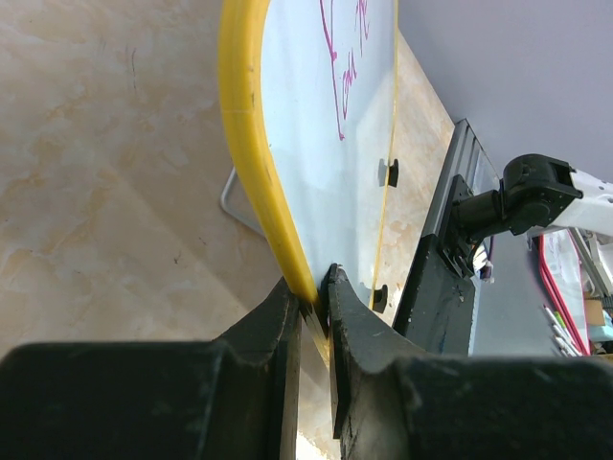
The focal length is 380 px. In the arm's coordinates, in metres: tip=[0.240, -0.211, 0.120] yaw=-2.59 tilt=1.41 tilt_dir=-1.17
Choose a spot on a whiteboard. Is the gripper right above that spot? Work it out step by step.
Whiteboard: at (329, 50)
Going straight down, the gripper lands at: (190, 324)
Offset right in the picture ~ -0.041 m, after correcting for the viewing angle (in raw pixels, the point is right of the landing spot)
Offset up in the picture ~ 0.050 m
Picture right, in the arm's axes = (cos(yaw), sin(yaw)) = (cos(-2.59), sin(-2.59)) = (-0.852, -0.524)
Picture up, in the arm's axes = (-sin(yaw), cos(yaw)) = (0.524, -0.852)
Move = offset right * picture right + offset up * picture up = -0.041 * (-0.852, -0.524) + 0.050 * (0.524, -0.852) = (0.061, -0.021) m
Target = tip + move = (0.240, -0.211) + (0.061, -0.021) = (0.301, -0.232) m
Distance to move = sqrt(0.061**2 + (-0.021)**2) = 0.065 m
Lined up (within 0.02 m)? 0.065 >= 0.02, so no
